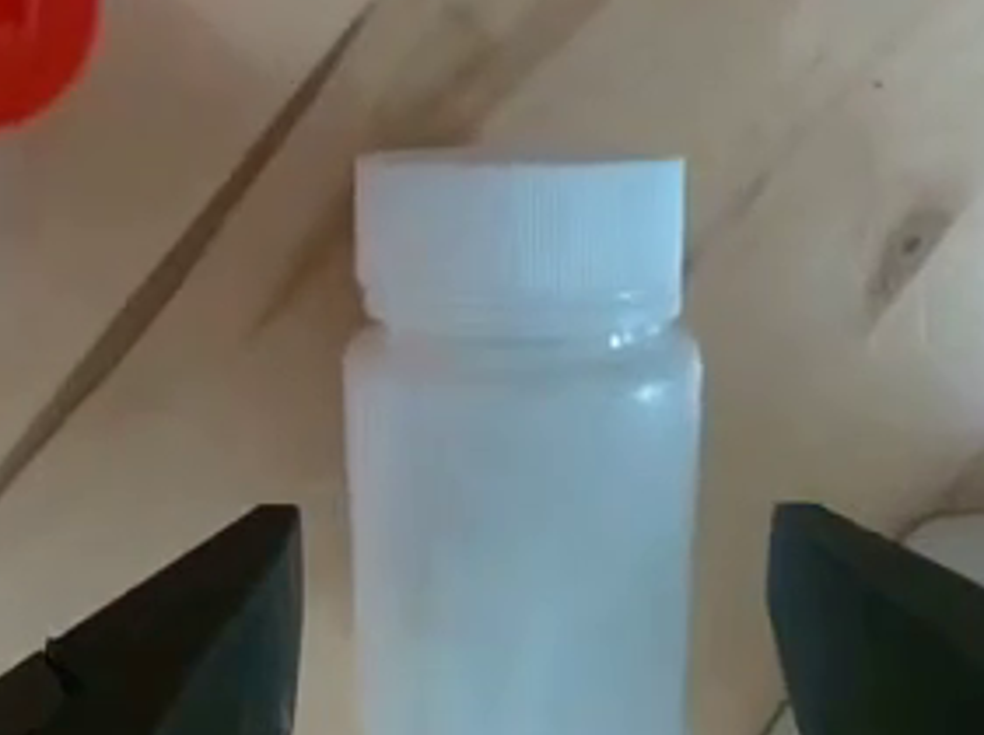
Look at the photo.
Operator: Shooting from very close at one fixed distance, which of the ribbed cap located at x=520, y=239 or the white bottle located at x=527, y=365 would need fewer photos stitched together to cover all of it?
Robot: The ribbed cap
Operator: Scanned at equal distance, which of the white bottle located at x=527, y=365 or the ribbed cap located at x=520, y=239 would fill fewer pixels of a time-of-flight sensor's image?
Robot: The ribbed cap
